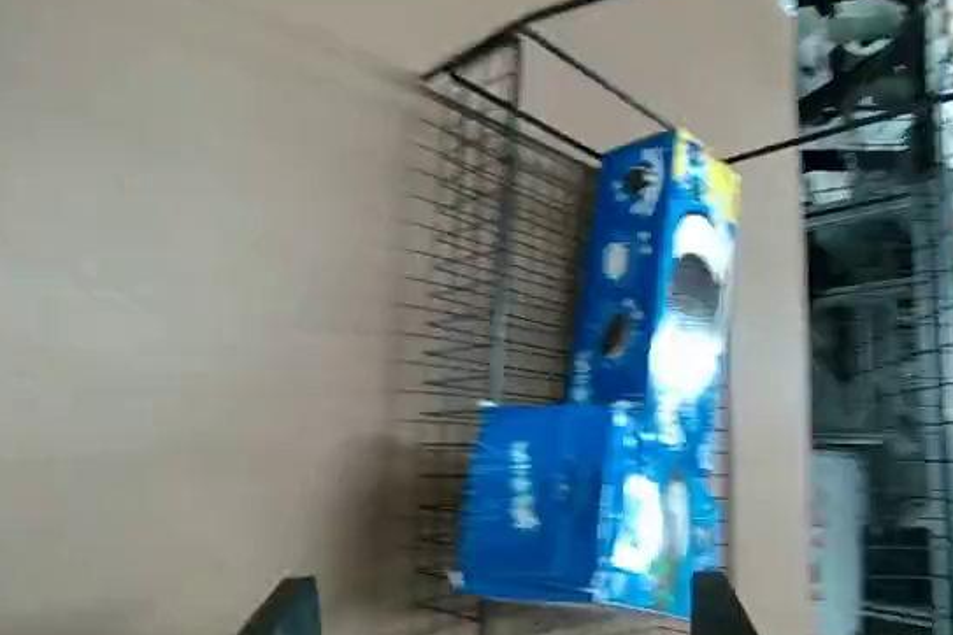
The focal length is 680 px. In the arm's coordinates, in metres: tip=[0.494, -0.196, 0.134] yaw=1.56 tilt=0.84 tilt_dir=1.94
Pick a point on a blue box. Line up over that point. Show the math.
Blue box: at (583, 513)
Going straight down, the gripper lands at: (274, 539)
Offset right in the picture ~ 0.054 m
Offset up in the picture ~ 0.011 m
Picture right, in the arm's axes = (cos(yaw), sin(yaw)) = (cos(1.56), sin(1.56)) = (0.011, 1.000)
Picture up, in the arm's axes = (-sin(yaw), cos(yaw)) = (-1.000, 0.011)
Move = offset right * picture right + offset up * picture up = 0.054 * (0.011, 1.000) + 0.011 * (-1.000, 0.011) = (-0.010, 0.054) m
Target = tip + move = (0.494, -0.196) + (-0.010, 0.054) = (0.484, -0.142) m
Length of the move = sqrt((-0.010)**2 + 0.054**2) = 0.055 m
Lined up to begin with (within 0.02 m)? 0.055 >= 0.02, so no
